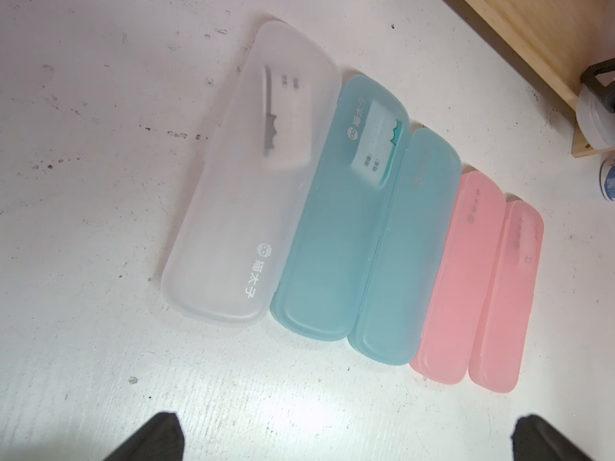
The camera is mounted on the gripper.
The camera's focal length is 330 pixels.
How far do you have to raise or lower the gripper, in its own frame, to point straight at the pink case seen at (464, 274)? 4.2 in down
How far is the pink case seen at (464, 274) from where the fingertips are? 11.9 in
